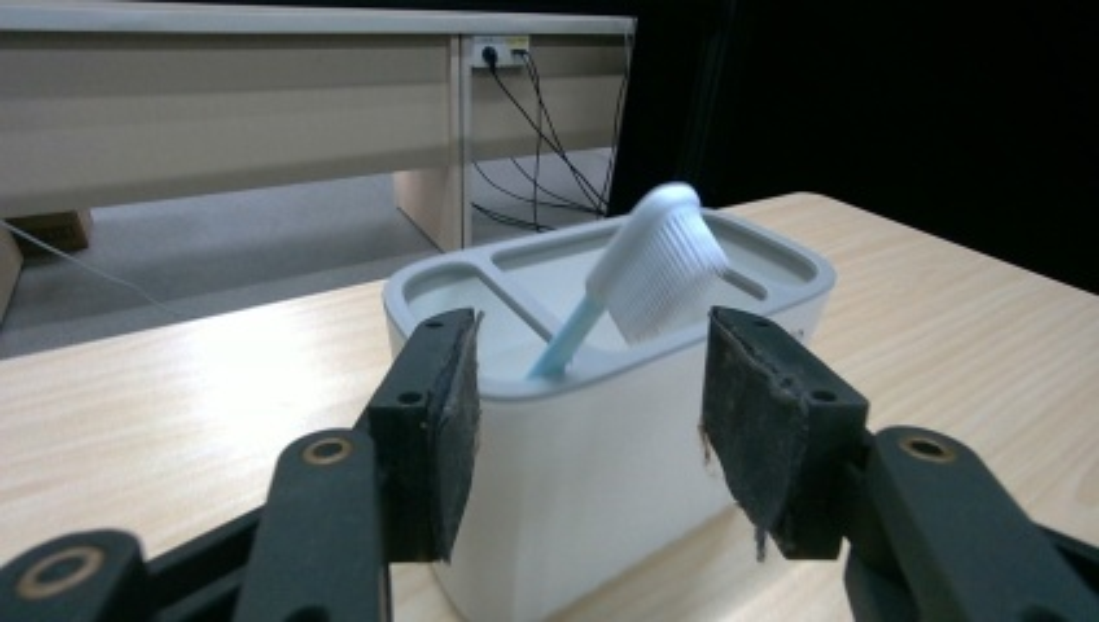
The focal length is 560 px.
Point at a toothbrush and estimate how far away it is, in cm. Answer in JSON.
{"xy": [662, 260], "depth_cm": 9.2}
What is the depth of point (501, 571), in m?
0.169
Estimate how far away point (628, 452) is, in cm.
16.3
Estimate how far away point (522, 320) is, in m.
0.165
